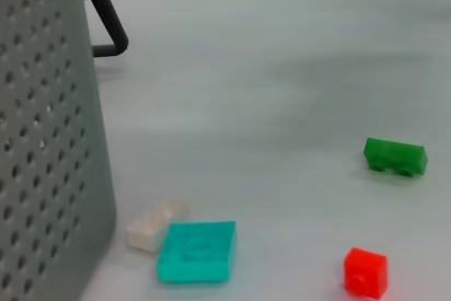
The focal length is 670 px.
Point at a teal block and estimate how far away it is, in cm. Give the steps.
Location: (198, 250)
Opposite edges: (161, 252), (233, 252)
Size in pixels = 233 - 161 = 72 px
Real size ~ 3.3 cm
Distance from the camera = focal length * real size / size in pixels = 670 * 3.3 / 72 = 30.7 cm
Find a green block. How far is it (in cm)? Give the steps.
Location: (405, 159)
Opposite edges: (363, 153), (426, 163)
Size in pixels = sqrt((426 - 363)**2 + (163 - 153)**2) = 64 px
Real size ~ 3.4 cm
Distance from the camera = focal length * real size / size in pixels = 670 * 3.4 / 64 = 35.6 cm
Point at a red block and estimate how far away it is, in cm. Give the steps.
Location: (366, 268)
Opposite edges: (361, 296), (370, 252)
Size in pixels = sqrt((370 - 361)**2 + (296 - 252)**2) = 45 px
Real size ~ 1.9 cm
Distance from the camera = focal length * real size / size in pixels = 670 * 1.9 / 45 = 28.3 cm
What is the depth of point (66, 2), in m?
0.268
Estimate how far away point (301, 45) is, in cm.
57.9
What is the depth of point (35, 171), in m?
0.245
